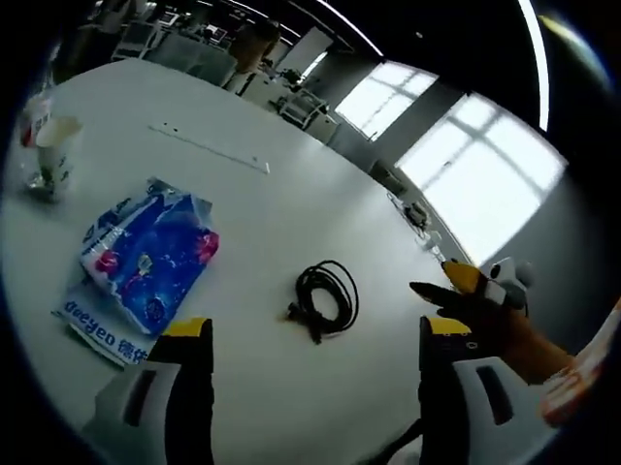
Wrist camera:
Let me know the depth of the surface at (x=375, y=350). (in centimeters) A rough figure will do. I'd say 29cm.
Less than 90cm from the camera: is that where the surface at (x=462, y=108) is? no
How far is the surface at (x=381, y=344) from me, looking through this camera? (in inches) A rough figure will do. I'd estimate 12in.
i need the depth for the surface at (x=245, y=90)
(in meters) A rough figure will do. 2.34m or so.
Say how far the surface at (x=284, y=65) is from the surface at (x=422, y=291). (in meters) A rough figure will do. Just about 6.09m.
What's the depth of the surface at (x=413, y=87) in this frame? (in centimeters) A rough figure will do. 258cm.
